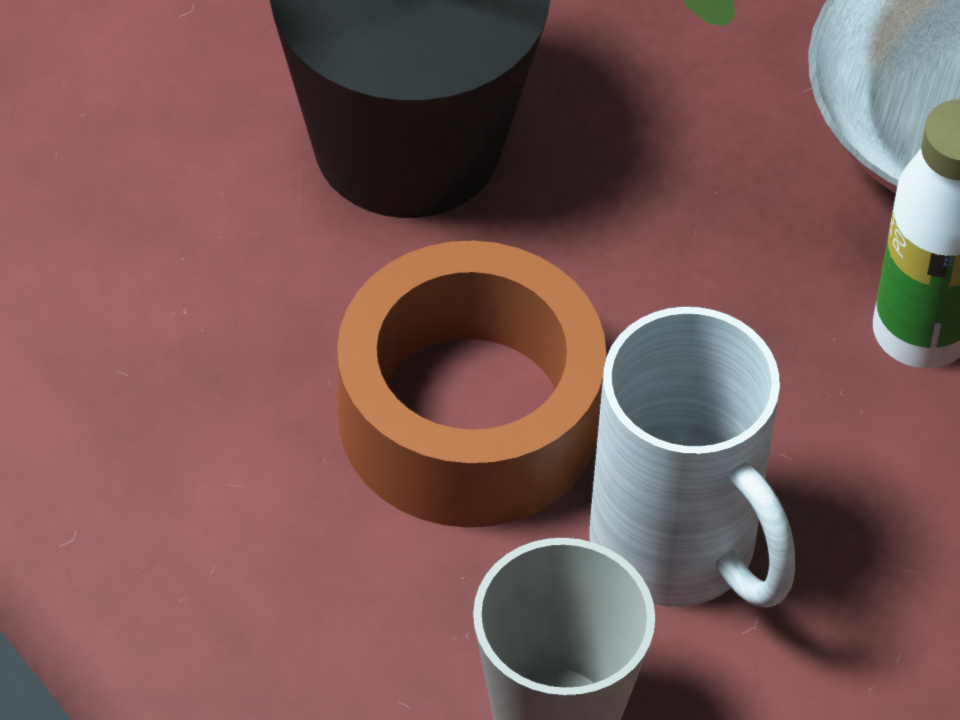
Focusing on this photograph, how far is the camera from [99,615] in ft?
5.22

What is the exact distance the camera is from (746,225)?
5.598ft

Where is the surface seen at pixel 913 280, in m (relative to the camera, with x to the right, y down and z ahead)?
(0.174, -0.032, 1.622)

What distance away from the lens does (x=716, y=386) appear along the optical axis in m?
1.58

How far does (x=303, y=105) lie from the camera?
1.67 metres

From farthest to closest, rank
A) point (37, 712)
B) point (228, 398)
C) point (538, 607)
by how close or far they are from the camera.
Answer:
point (228, 398) > point (538, 607) > point (37, 712)

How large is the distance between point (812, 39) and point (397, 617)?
0.32 metres

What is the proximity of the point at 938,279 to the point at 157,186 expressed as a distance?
1.104ft

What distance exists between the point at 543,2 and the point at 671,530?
23.2cm

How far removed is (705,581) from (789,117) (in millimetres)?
248

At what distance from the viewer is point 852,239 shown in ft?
5.59

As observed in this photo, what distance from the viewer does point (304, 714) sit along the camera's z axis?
1.57 metres

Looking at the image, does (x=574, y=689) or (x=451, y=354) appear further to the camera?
(x=451, y=354)

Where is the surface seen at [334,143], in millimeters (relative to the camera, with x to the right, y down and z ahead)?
(-60, -89, 1666)

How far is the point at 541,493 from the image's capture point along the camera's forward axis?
1.61m

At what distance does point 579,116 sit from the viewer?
5.697ft

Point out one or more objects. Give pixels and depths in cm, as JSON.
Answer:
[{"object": "mug", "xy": [690, 490], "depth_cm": 152.9}]

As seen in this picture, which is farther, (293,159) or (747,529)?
(293,159)
